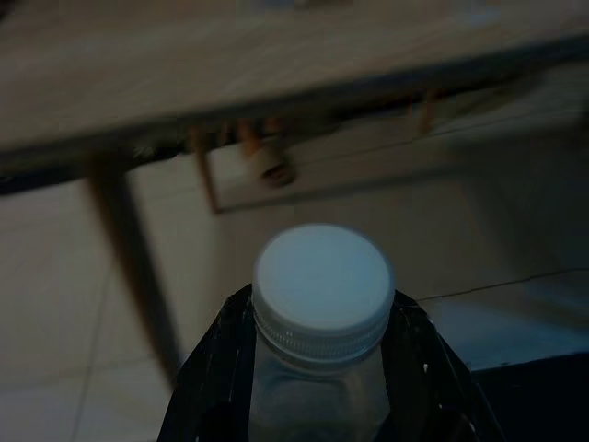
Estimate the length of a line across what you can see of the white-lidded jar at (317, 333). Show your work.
Actual size ≈ 2.6 cm
Edge pixels: (257, 332), (382, 335)
Size in pixels = √((382 - 257)² + (335 - 332)²) = 125 px
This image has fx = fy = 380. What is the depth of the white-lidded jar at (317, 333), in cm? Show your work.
Depth = focal length × actual size / size in pixels = 380 × 2.6 / 125 = 7.9 cm
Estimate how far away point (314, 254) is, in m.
0.08
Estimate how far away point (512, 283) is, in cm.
88.2
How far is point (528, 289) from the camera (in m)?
0.87
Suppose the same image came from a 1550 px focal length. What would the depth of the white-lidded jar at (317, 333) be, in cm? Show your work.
Depth = focal length × actual size / size in pixels = 1550 × 2.6 / 125 = 32.2 cm
